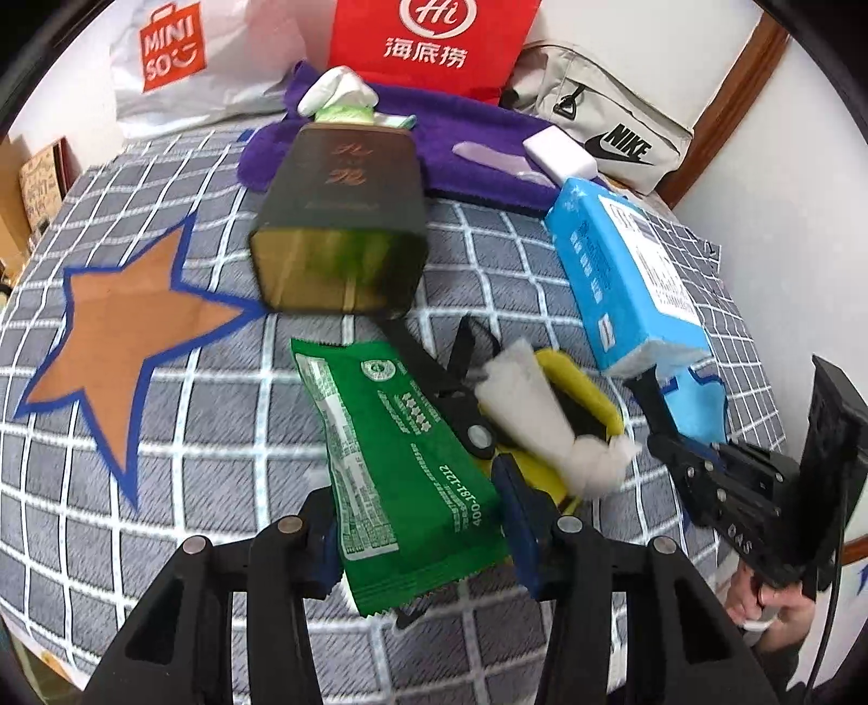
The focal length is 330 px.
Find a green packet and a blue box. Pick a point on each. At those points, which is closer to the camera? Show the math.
Green packet: at (432, 500), depth: about 9.2 cm
Blue box: at (640, 316), depth: about 16.4 cm
Comparison: 9.2 < 16.4
Closer to the camera: green packet
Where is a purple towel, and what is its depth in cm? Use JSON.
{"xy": [450, 121], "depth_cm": 32.1}
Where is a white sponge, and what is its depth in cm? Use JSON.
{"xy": [559, 155], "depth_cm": 28.6}
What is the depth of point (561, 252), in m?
0.242
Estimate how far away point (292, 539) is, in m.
0.069
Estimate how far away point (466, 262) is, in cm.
21.6
